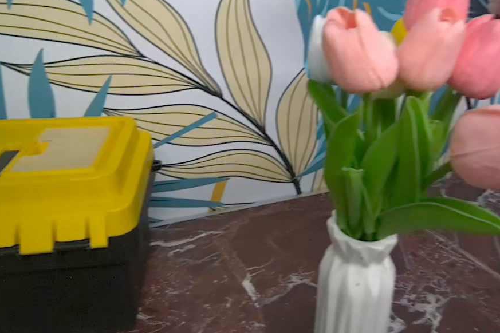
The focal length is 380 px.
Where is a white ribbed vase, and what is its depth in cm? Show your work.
Position in the image: (356, 279)
Edges: (316, 317), (389, 325)
Size in the image = √((389 - 316)² + (325 - 317)²) = 73 px
True size ≈ 5.7 cm
Depth = focal length · true size / size in the image = 380 · 5.7 / 73 = 29.7 cm
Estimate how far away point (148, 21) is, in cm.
51.6
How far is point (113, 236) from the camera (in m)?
0.35
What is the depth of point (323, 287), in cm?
30.1
